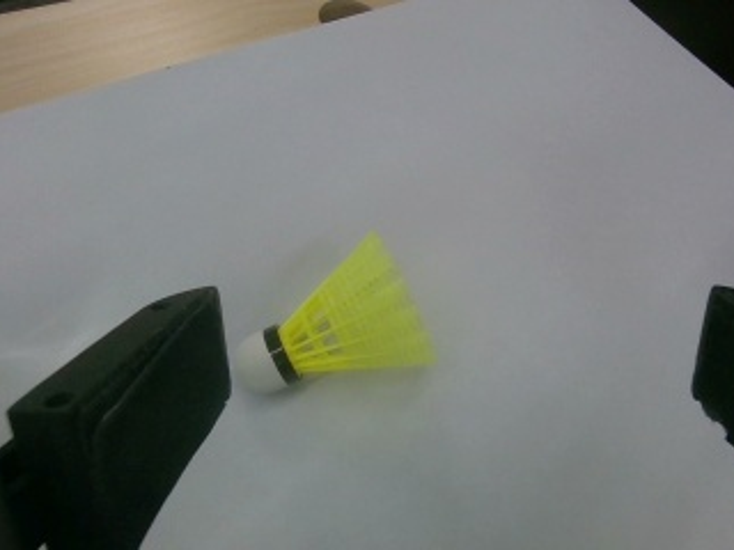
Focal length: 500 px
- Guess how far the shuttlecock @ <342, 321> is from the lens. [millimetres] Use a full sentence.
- In camera coordinates, the shuttlecock @ <342, 321> has a depth of 206 mm.
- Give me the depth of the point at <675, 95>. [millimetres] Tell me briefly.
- The point at <675, 95> is at a depth of 383 mm.
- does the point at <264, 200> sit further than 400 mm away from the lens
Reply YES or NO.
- NO
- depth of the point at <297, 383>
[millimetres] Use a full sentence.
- The distance between the lens and the point at <297, 383> is 232 mm.
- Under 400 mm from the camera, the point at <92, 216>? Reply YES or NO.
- YES
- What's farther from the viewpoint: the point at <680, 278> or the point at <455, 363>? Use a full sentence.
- When the point at <680, 278> and the point at <455, 363> are compared by camera distance, the farther is the point at <680, 278>.
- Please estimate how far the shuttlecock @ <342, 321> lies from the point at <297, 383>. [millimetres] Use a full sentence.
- The real-world distance between the shuttlecock @ <342, 321> and the point at <297, 383> is approximately 46 mm.
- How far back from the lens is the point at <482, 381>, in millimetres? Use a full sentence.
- The distance from the camera to the point at <482, 381> is 245 mm.
